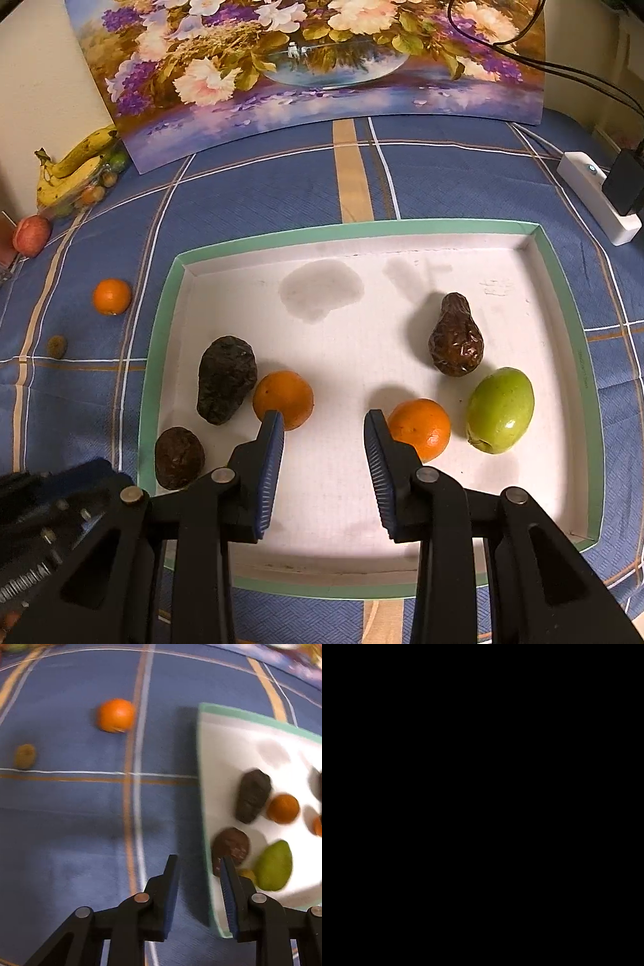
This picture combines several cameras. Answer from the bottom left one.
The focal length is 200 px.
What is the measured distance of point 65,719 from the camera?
0.196 m

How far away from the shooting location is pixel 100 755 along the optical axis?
190 mm

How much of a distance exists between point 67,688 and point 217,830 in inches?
10.10

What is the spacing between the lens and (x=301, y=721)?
9.81 inches

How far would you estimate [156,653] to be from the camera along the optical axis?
24.8cm

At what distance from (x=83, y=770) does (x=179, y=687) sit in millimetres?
163

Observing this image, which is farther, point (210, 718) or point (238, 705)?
point (238, 705)

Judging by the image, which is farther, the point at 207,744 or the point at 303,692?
the point at 303,692

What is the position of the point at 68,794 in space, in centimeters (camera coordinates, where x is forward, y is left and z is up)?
(17.5, 9.0, 1.0)

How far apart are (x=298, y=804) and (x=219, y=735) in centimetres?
12.0

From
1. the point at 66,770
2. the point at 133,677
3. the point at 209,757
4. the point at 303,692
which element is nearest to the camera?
the point at 66,770

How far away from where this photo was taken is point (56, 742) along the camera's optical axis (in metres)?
0.187

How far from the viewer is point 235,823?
18.6 cm

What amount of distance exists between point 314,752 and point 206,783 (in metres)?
0.214

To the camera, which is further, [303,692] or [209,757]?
[303,692]

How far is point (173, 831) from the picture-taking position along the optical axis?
0.585 ft

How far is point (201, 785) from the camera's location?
16.9 centimetres

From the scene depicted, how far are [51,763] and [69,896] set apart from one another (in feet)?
0.426

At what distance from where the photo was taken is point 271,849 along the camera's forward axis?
0.156m

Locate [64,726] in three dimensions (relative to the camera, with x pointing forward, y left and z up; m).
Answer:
(0.193, 0.113, 0.087)

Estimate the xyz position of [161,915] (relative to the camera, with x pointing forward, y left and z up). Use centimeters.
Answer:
(6.8, 0.1, -4.2)

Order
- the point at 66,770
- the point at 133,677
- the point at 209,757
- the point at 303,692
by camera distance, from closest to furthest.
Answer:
the point at 66,770 → the point at 209,757 → the point at 133,677 → the point at 303,692
